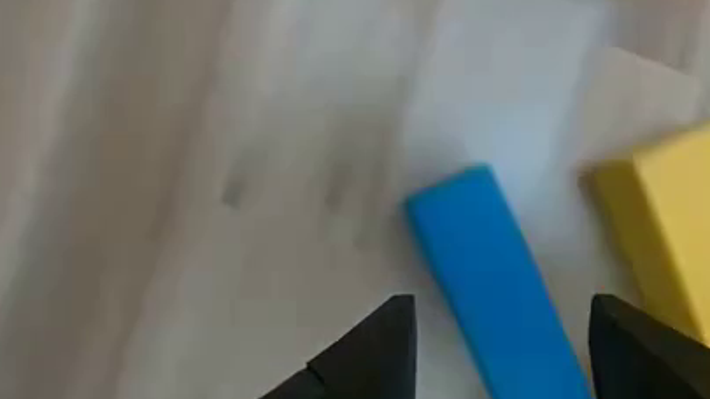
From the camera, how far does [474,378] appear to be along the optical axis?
6.42 inches

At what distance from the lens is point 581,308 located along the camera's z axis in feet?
0.53

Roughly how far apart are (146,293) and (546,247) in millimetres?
115

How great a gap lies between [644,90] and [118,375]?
17.4 cm

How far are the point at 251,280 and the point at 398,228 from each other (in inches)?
1.75

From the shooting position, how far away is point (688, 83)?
16.0cm

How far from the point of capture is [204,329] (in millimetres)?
168

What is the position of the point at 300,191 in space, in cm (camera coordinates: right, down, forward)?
(-1.5, -0.2, 16.7)

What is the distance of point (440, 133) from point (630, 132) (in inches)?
2.26

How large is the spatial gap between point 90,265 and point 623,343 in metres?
0.14

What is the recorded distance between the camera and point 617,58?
162 mm

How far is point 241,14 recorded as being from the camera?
169 mm

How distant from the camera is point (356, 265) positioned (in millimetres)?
166

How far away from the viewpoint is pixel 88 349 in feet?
0.56

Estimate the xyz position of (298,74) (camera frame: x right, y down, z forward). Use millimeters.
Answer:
(-15, -35, 168)

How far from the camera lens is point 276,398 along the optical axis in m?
0.07

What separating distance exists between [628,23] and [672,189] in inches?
2.32

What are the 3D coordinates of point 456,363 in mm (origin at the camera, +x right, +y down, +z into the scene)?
(30, 48, 163)
